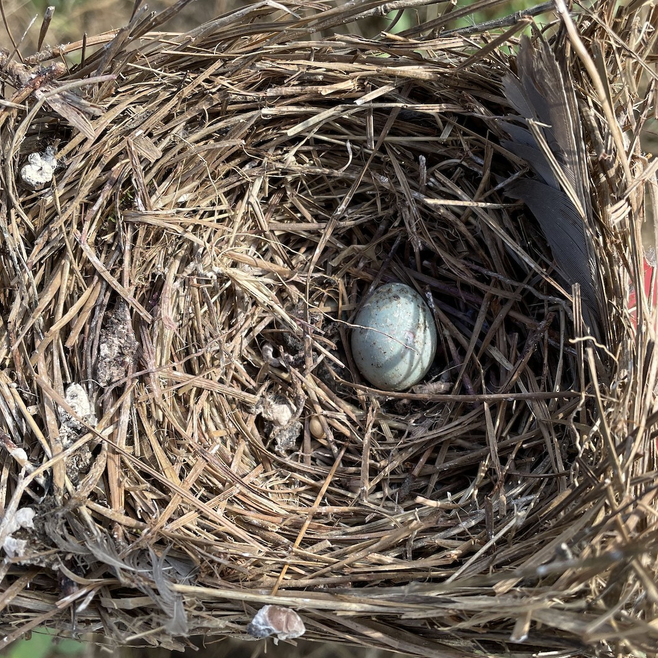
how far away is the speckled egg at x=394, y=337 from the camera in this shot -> 15.3 cm, roughly.
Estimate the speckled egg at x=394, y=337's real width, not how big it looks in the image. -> Approximately 1.6 cm.
